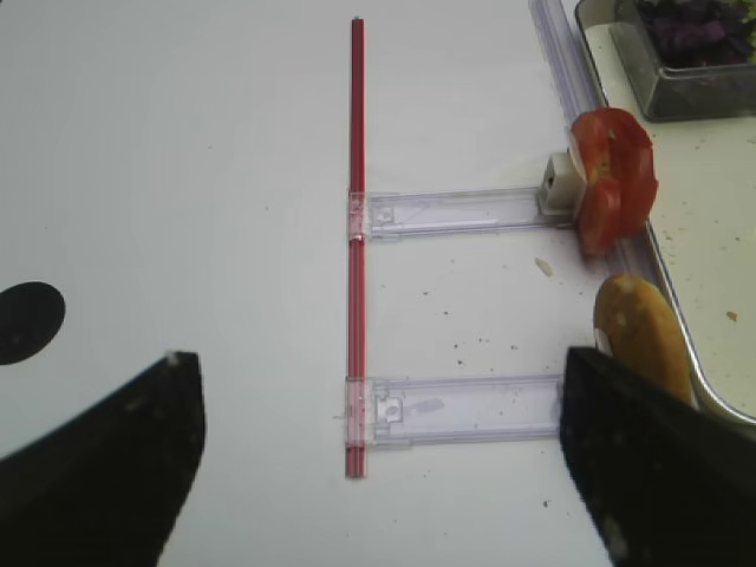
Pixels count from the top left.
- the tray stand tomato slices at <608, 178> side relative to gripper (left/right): right
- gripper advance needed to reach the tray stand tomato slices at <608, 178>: 21.0 centimeters
